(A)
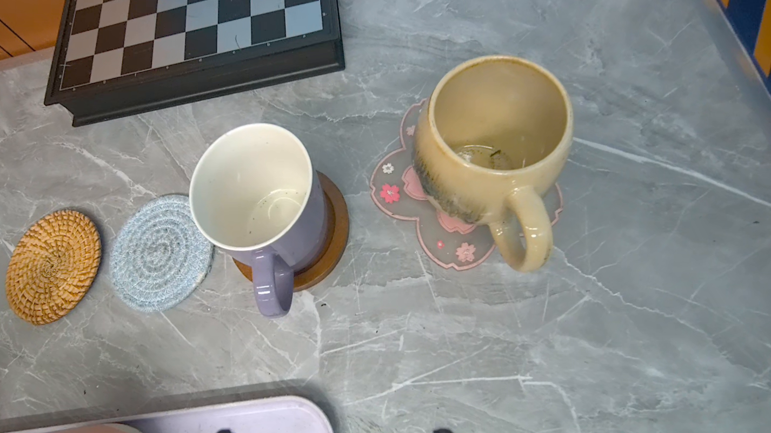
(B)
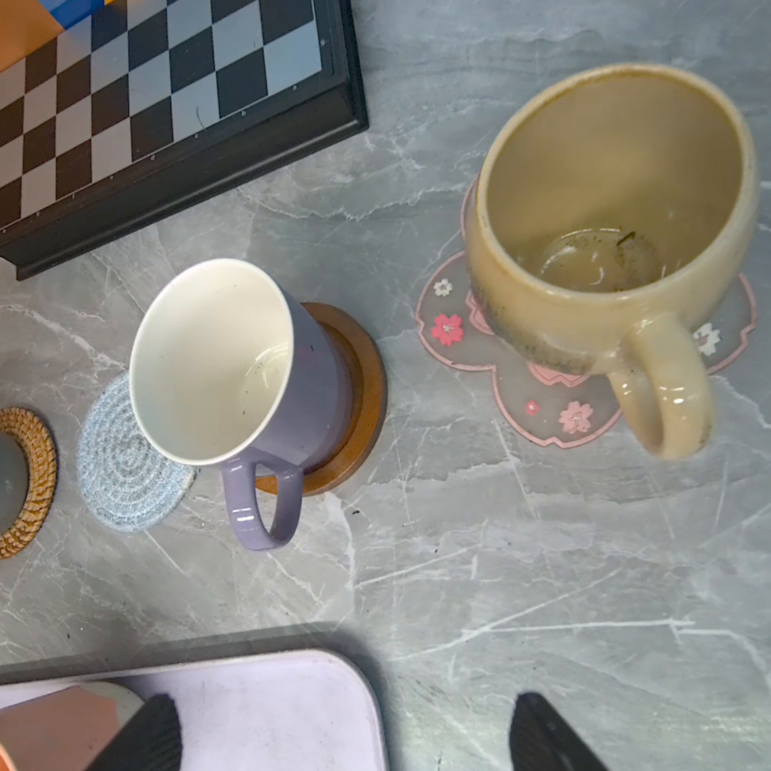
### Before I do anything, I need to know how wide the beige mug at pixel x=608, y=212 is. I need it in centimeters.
Approximately 9.0 centimeters

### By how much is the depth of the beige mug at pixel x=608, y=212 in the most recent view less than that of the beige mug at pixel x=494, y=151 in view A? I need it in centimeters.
6.7 centimeters

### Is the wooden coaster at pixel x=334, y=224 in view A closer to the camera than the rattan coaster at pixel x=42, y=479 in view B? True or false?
True

